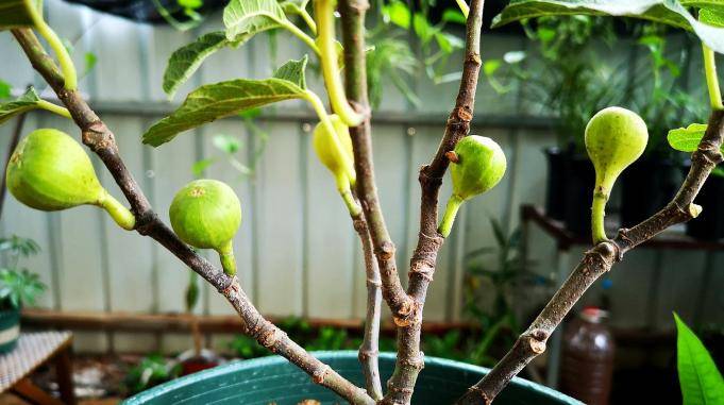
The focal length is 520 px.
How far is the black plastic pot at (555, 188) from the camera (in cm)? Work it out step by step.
Edge pixels: (555, 147), (556, 220)
Physical size ≈ 20.9 cm
Apparent size = √((556 - 555)² + (220 - 147)²) = 73 px
Distance = focal length · physical size / apparent size = 520 · 20.9 / 73 = 148.9 cm
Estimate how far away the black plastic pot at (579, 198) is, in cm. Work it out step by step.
Edge pixels: (582, 157), (576, 236)
Physical size ≈ 20.5 cm
Apparent size = √((582 - 576)² + (236 - 157)²) = 79 px
Distance = focal length · physical size / apparent size = 520 · 20.5 / 79 = 134.9 cm
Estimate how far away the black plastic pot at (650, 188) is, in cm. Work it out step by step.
Edge pixels: (640, 158), (640, 222)
Physical size ≈ 16.3 cm
Apparent size = 222 - 158 = 64 px
Distance = focal length · physical size / apparent size = 520 · 16.3 / 64 = 132.4 cm
